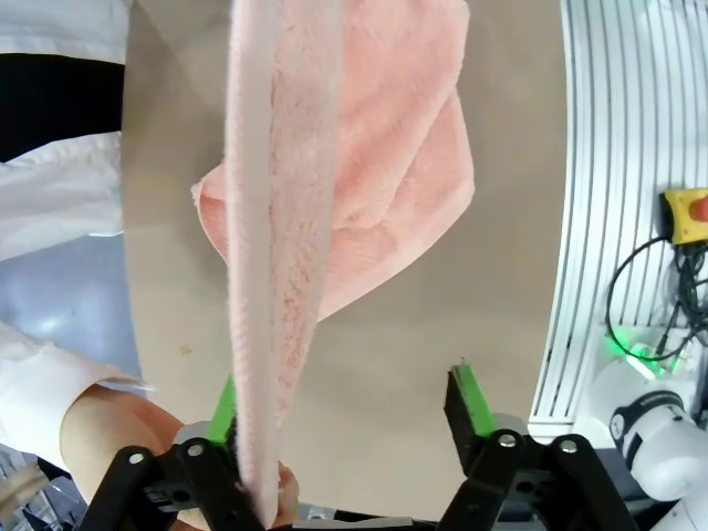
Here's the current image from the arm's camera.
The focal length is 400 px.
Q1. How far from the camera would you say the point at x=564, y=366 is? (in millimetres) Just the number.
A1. 592

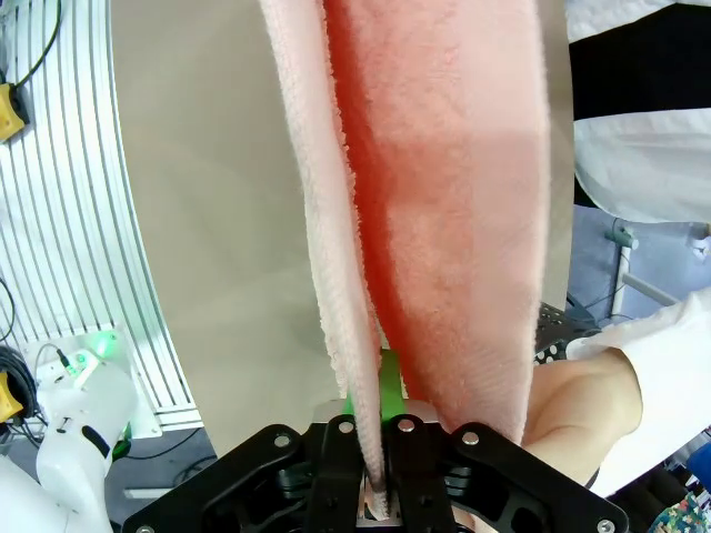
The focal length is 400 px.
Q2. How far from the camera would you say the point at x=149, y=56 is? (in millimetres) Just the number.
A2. 363

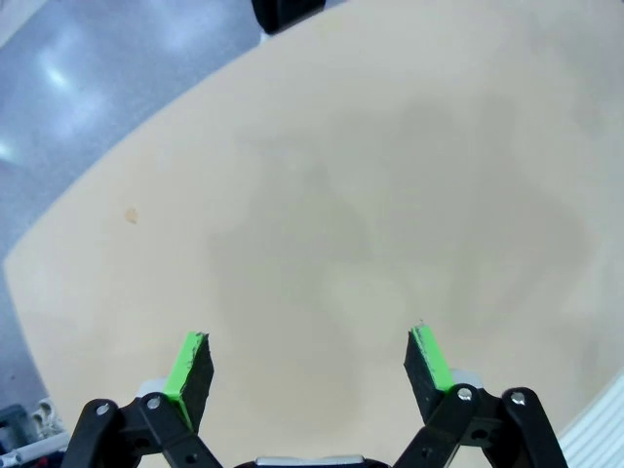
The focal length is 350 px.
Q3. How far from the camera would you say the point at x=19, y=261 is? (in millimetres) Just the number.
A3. 390

